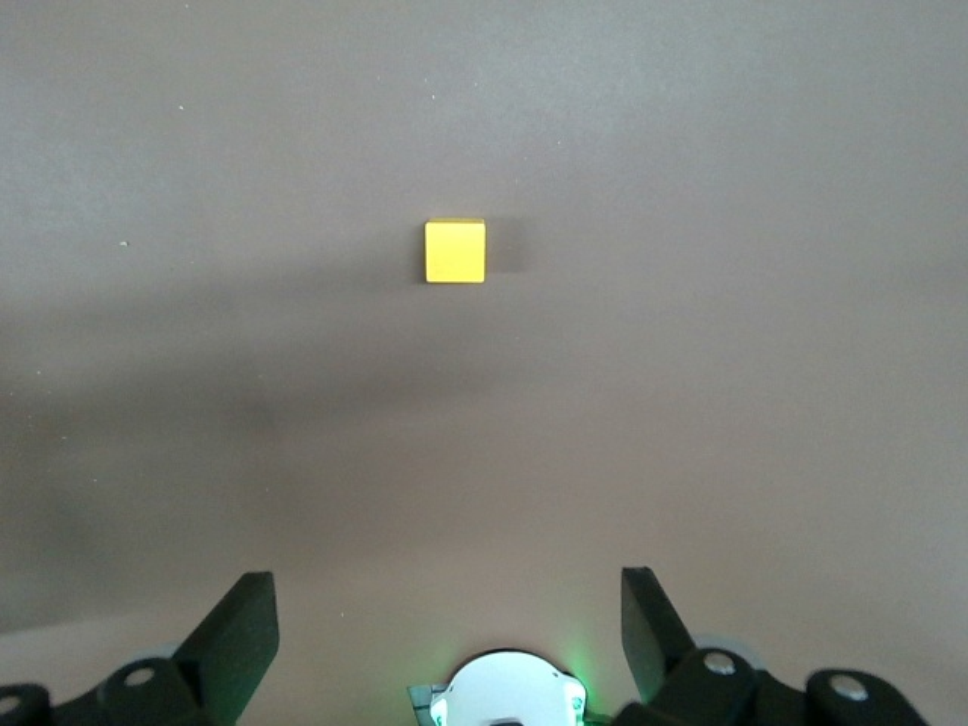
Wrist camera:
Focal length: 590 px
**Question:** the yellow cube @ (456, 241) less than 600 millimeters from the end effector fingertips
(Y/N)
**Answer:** Y.

